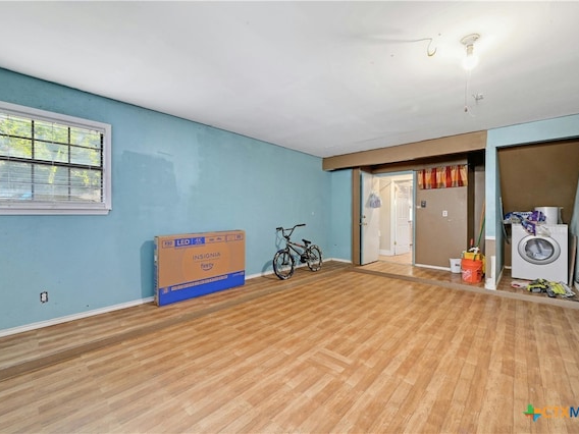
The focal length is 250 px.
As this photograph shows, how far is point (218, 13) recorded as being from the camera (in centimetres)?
168

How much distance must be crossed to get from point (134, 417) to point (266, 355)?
1.07 m

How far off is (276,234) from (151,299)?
8.27 feet

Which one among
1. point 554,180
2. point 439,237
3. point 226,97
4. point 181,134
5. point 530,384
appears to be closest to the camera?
point 530,384

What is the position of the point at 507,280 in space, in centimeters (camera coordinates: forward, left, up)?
(455, -390, -114)

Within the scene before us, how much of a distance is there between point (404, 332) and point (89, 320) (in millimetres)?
3517

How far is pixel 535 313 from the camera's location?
3.31 meters

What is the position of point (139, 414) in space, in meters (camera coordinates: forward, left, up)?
(1.60, 0.99, -1.29)

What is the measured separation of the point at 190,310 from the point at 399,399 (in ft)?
7.97

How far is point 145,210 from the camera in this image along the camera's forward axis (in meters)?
3.31

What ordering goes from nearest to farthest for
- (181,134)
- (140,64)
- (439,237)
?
(140,64) < (181,134) < (439,237)

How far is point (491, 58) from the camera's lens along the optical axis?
2.18 m

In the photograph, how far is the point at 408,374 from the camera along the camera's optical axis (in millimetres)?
2036

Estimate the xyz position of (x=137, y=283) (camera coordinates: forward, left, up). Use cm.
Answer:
(323, 201, -88)

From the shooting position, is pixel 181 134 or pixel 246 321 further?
pixel 181 134

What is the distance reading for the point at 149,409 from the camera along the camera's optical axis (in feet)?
5.40

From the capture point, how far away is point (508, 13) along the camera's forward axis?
1.69 m

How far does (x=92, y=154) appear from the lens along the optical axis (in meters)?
2.90

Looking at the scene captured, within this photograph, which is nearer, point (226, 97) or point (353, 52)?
point (353, 52)

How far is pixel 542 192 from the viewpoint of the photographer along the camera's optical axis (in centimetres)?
469

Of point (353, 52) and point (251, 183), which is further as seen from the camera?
point (251, 183)

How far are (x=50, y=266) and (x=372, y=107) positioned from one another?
13.7ft

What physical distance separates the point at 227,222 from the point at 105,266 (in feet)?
5.98
